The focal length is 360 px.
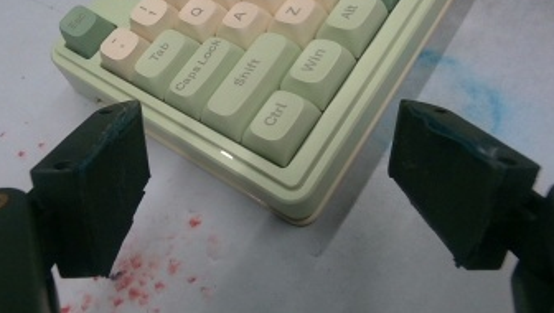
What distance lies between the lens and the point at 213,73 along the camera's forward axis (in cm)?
12.7

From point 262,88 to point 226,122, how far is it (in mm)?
17

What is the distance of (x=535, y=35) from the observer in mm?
137

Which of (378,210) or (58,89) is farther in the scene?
(58,89)

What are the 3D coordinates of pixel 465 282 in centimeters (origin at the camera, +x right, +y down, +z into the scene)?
(5.5, 3.7, 10.9)

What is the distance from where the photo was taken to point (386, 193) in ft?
0.411

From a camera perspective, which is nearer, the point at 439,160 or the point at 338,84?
the point at 439,160

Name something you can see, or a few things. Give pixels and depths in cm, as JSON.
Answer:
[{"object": "keyboard", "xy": [264, 73], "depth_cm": 12.1}]

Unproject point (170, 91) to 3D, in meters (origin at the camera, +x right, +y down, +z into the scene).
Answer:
(-0.039, -0.024, 0.128)

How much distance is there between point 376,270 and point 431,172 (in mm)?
41

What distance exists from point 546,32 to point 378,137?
73mm

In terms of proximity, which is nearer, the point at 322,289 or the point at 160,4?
the point at 322,289

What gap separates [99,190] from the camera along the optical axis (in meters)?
0.076

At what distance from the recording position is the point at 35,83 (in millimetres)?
197

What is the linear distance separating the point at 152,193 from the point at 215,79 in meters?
0.056

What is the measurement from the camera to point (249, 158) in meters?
0.117

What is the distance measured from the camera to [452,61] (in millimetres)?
140

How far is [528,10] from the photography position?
142 millimetres
